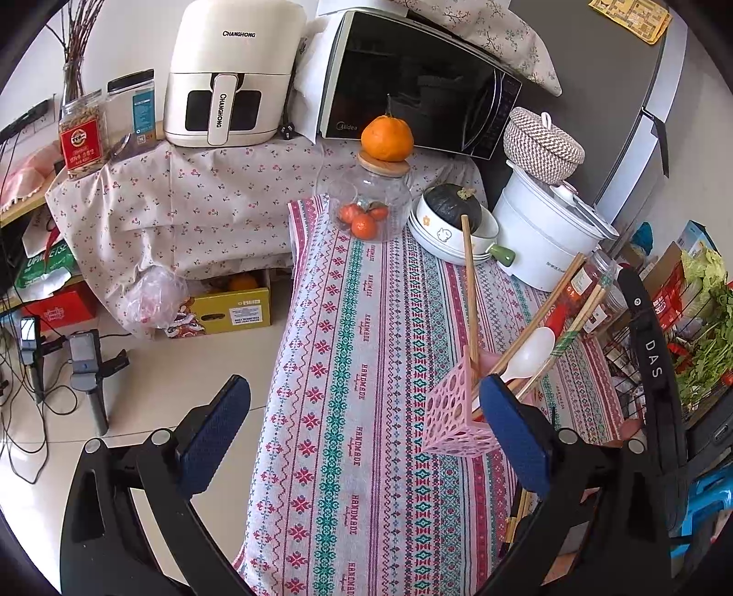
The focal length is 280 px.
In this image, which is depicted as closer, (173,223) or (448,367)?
(448,367)

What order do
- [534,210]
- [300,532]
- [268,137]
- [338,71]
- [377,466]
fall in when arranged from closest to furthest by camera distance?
[300,532] → [377,466] → [338,71] → [534,210] → [268,137]

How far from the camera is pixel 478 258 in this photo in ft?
1.454

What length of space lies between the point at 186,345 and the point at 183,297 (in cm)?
18.7

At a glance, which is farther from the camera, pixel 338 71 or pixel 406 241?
pixel 406 241

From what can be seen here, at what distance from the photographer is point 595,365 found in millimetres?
402

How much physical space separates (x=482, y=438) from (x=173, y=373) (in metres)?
0.621

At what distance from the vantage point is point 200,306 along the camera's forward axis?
1.729 ft

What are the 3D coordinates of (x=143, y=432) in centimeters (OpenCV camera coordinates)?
(-47.5, 28.2, 41.1)

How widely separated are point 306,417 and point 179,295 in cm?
36.0

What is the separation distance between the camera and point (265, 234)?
54.6 centimetres

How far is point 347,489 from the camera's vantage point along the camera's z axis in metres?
0.217

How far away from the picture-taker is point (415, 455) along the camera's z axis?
0.833 feet

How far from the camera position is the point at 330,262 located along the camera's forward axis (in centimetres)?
40.0

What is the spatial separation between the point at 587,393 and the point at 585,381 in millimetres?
27

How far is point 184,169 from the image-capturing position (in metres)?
0.371

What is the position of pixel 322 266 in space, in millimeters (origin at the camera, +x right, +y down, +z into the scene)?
(-61, -46, 391)
